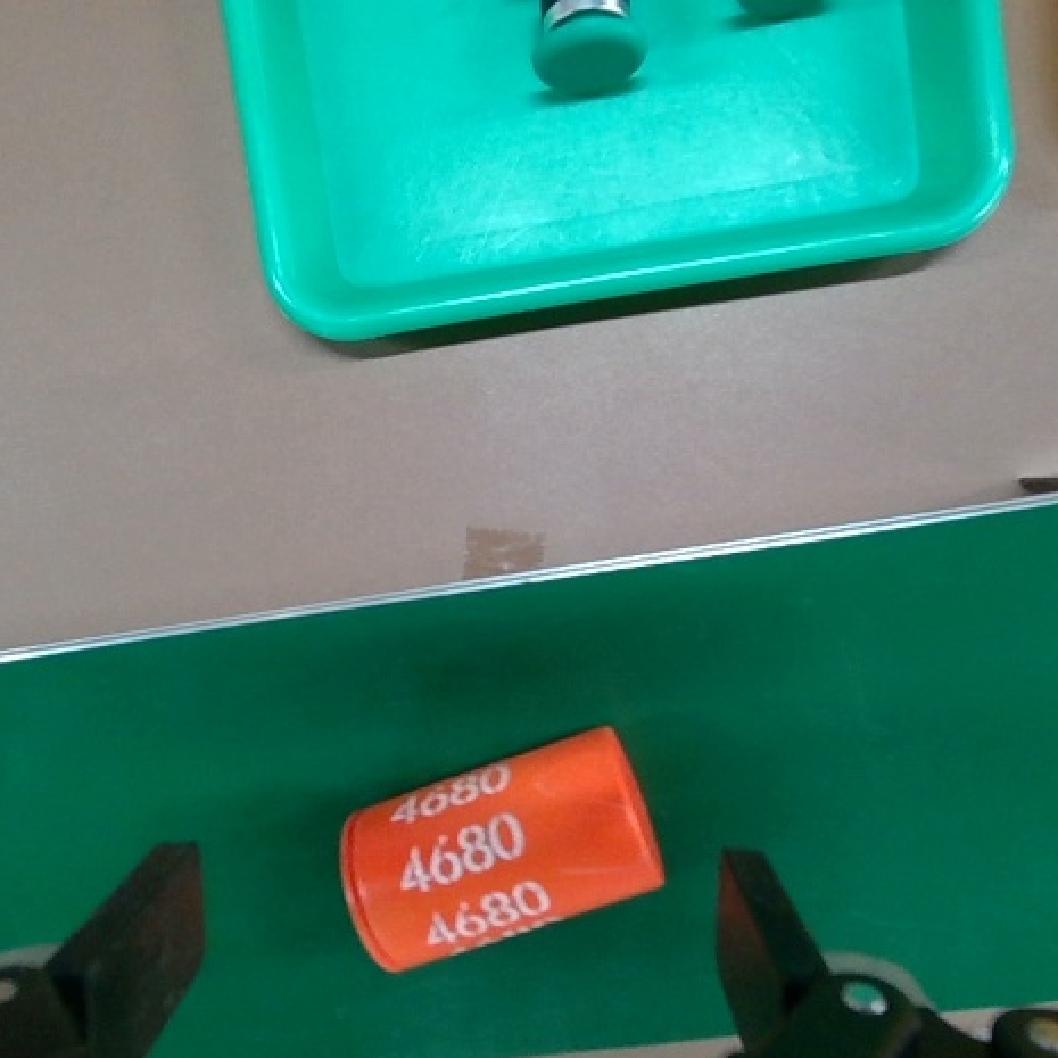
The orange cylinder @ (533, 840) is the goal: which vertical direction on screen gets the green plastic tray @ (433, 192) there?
Down

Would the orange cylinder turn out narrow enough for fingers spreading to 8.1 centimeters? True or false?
True

